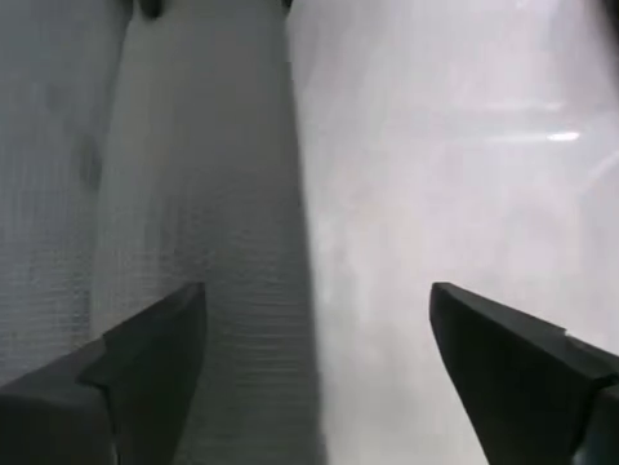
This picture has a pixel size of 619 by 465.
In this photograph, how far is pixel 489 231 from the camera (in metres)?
0.20

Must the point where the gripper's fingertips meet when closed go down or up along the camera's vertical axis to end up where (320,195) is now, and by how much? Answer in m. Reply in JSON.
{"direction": "up", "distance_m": 0.037}

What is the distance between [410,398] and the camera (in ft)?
0.57

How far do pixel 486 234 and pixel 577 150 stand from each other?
0.237ft

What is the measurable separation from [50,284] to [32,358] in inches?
1.14

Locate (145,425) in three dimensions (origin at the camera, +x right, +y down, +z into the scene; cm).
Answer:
(-2.8, 3.3, 6.8)

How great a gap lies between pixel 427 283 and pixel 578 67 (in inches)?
5.90

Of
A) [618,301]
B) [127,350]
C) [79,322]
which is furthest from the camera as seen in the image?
[618,301]

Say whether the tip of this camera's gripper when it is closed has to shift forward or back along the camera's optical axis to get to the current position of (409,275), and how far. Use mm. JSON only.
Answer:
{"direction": "forward", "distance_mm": 80}

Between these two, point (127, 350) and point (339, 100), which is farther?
point (339, 100)

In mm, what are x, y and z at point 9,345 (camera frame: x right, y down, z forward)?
(-116, 44, 152)

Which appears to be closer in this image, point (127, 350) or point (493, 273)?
point (127, 350)

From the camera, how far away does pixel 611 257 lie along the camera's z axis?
0.20 meters

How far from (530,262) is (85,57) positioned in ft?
0.77

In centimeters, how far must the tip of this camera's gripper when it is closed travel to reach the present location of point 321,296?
7.2

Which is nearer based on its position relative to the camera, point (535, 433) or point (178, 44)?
point (535, 433)

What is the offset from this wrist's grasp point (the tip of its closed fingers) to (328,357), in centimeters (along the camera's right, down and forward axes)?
(0.5, 3.1, 6.4)

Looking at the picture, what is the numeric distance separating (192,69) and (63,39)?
68 mm

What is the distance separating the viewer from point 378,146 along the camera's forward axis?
20.9 centimetres

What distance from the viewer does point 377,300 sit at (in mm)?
184

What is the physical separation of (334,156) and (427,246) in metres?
0.06

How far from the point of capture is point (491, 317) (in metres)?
0.09

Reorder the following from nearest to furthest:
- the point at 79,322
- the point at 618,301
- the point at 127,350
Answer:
the point at 127,350
the point at 79,322
the point at 618,301

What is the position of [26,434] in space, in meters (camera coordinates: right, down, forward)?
(-0.029, 0.021, 0.040)

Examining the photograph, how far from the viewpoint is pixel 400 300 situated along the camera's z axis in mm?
185

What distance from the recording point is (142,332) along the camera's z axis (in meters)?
0.07

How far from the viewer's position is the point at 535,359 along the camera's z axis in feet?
0.23
